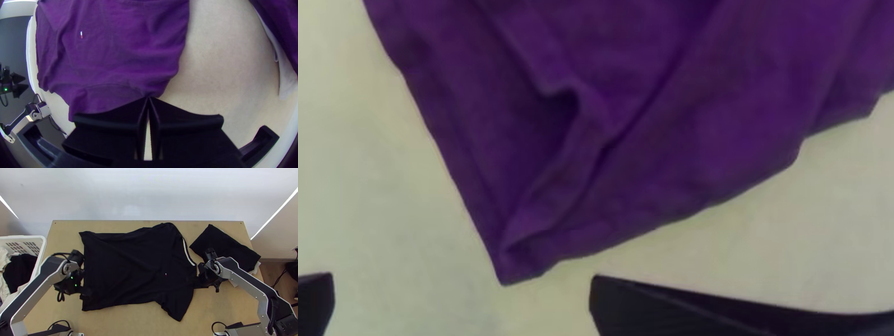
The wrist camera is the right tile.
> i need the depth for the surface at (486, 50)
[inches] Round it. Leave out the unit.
7
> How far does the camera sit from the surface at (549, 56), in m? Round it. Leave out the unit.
0.17
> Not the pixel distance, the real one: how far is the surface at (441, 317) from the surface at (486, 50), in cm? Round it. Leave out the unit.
14
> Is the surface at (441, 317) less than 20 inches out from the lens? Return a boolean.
true
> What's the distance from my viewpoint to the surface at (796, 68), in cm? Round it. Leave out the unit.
19
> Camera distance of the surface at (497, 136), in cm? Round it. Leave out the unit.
18
